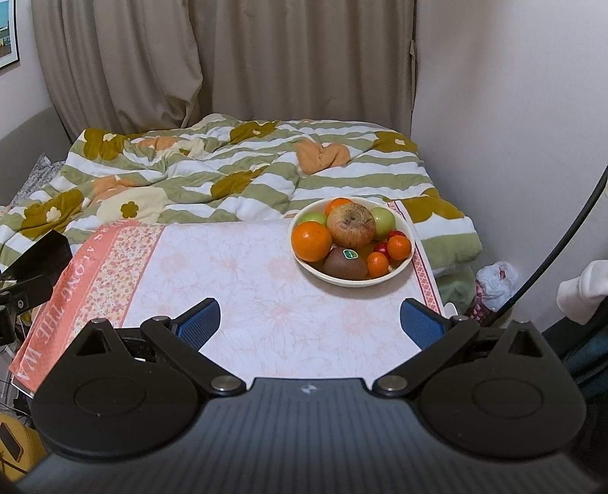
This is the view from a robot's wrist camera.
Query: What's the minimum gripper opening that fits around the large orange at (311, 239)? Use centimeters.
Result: 5.6 centimeters
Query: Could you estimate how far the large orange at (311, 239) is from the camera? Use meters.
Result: 0.388 meters
